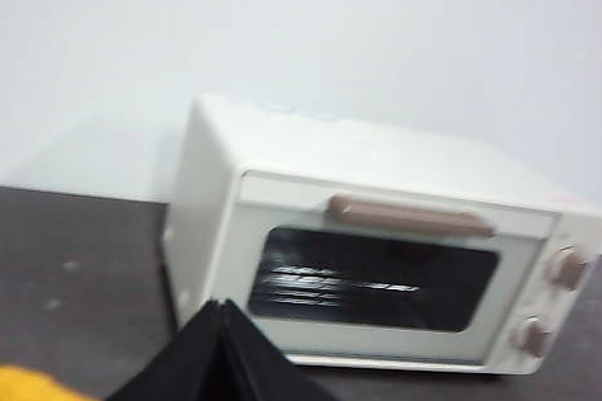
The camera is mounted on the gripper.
For the fingers to point straight at the yellow vegetable at <22, 399>, how much horizontal and vertical travel is needed? I need it in cm. No need to be exact.
=> Left by 14 cm; down by 19 cm.
what's the forward distance to the yellow vegetable at <22, 399> from the fingertips along the tool axis
I need it in cm. No need to be exact.
=> Approx. 22 cm.
